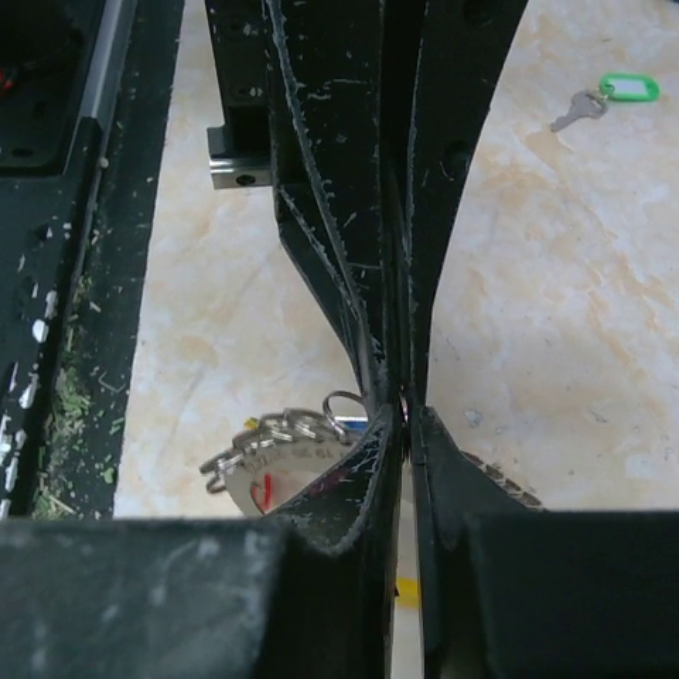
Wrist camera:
distance left right from fingers to the silver key near (589,105)?

12.1 cm to the right

